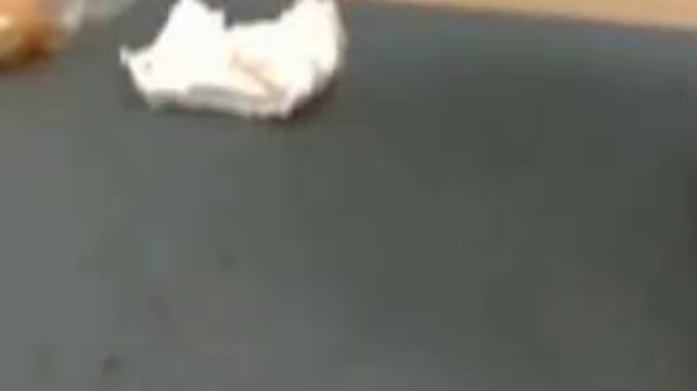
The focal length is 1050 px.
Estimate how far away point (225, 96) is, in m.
0.406
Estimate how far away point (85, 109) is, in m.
0.413
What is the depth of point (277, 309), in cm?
30.4
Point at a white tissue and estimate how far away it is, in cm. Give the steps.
Position in the image: (262, 70)
Opposite edges: (121, 54), (341, 58)
Apparent size = sqrt((341 - 121)^2 + (58 - 54)^2) = 220 px
True size ≈ 9.1 cm
Depth = focal length * true size / apparent size = 1050 * 9.1 / 220 = 43.4 cm
